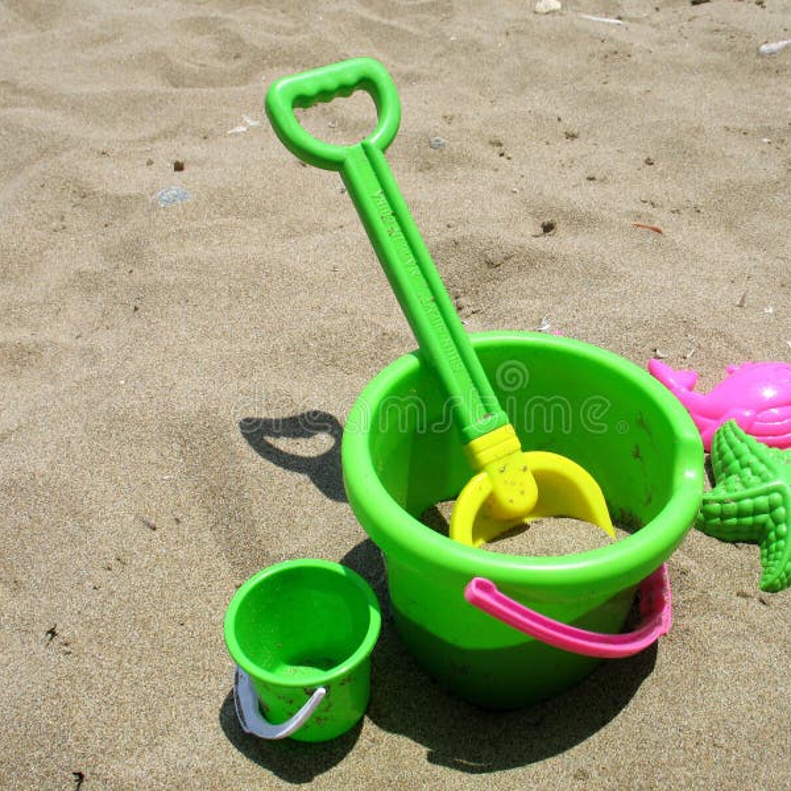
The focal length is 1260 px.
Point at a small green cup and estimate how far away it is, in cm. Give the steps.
Location: (302, 650)
Edge pixels: (292, 737), (313, 560)
Size in the image = sqrt((313 - 292)**2 + (737 - 560)**2) = 178 px
Actual size ~ 9.5 cm
Distance = focal length * actual size / size in the image = 1260 * 9.5 / 178 = 67.2 cm
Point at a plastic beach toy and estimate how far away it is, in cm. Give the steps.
Location: (435, 315)
Edge pixels: (313, 70), (534, 517)
Size in the image = sqrt((534 - 313)**2 + (517 - 70)**2) = 499 px
Actual size ~ 28.3 cm
Distance = focal length * actual size / size in the image = 1260 * 28.3 / 499 = 71.5 cm
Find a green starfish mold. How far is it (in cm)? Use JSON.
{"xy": [777, 506], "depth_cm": 73.7}
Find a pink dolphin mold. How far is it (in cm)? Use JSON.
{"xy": [757, 404], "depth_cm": 80.2}
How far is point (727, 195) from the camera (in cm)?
105.1
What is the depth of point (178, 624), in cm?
72.4
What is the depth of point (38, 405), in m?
0.846
